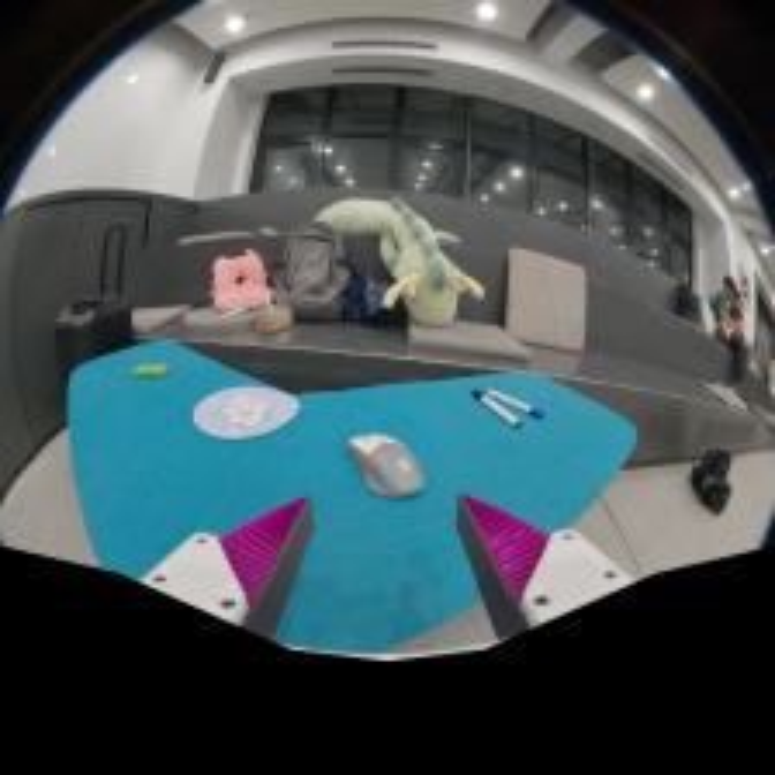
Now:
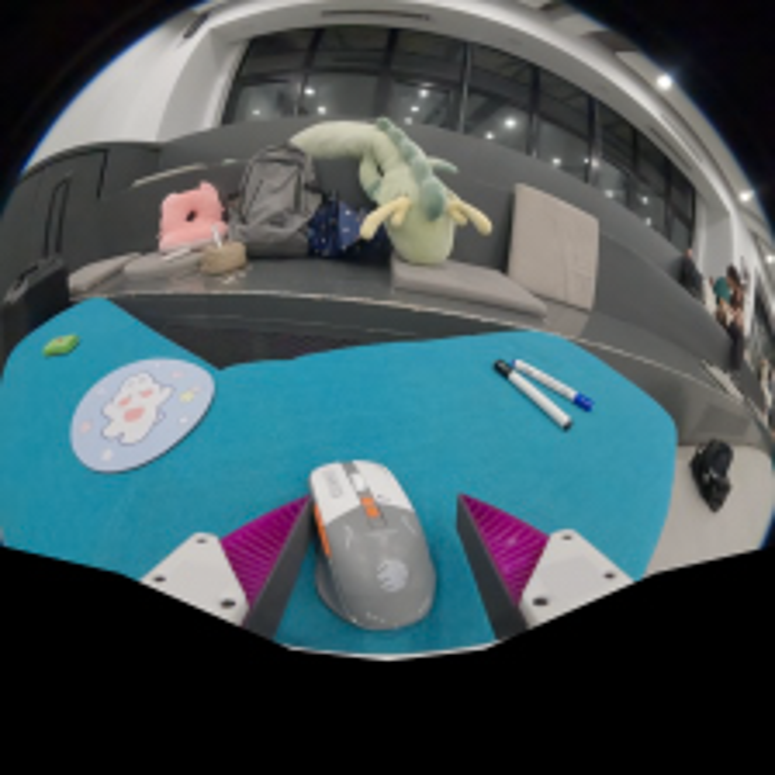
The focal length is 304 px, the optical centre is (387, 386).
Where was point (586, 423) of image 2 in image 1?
[537, 429]
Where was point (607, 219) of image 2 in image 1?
[596, 264]
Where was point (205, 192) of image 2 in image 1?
[251, 260]
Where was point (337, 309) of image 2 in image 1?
[368, 362]
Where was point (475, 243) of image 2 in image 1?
[476, 305]
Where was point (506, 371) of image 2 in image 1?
[479, 396]
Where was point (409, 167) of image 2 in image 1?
[419, 246]
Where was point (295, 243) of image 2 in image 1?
[331, 310]
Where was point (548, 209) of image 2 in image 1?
[538, 266]
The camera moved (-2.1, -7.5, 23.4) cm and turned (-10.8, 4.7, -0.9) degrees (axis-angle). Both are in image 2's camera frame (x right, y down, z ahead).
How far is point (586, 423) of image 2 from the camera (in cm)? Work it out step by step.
Match in image 1: (537, 429)
Lens distortion: too large to triangulate
Estimated depth ≈ 34.5 cm
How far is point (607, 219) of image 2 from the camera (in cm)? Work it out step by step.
Match in image 1: (596, 264)
Lens distortion: too large to triangulate
Estimated depth ≈ 147.8 cm
